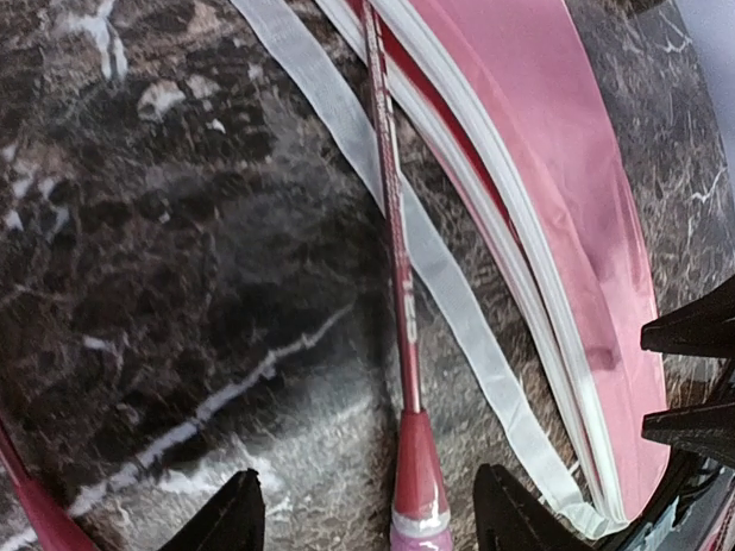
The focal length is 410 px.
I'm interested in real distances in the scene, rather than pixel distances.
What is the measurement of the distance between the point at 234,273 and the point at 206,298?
12mm

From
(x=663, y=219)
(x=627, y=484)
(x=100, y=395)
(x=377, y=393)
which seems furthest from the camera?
(x=663, y=219)

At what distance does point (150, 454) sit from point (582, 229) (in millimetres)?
223

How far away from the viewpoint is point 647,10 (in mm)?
292

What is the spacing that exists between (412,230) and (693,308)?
12.5 cm

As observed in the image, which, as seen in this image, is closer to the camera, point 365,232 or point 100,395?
point 100,395

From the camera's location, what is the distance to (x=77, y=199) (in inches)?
4.12

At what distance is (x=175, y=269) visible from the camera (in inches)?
4.70

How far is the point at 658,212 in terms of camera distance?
0.26m

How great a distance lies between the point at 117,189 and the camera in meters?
0.11

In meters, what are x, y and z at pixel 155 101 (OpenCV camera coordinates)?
(-0.071, -0.058, 0.115)

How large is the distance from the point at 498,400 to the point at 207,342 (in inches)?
5.07

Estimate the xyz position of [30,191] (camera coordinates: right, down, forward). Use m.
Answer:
(-0.107, -0.027, 0.097)

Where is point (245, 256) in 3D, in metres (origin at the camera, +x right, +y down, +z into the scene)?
(-0.040, -0.006, 0.129)

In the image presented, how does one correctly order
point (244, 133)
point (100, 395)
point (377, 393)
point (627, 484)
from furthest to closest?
1. point (627, 484)
2. point (377, 393)
3. point (244, 133)
4. point (100, 395)

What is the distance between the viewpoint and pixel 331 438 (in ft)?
0.47

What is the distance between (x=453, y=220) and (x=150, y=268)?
0.384 feet

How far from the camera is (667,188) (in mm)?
269

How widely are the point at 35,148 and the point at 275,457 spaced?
0.13 meters

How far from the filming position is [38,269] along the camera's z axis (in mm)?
99

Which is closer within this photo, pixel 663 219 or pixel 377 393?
pixel 377 393

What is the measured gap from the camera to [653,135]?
0.860ft

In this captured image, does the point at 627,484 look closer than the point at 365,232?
No
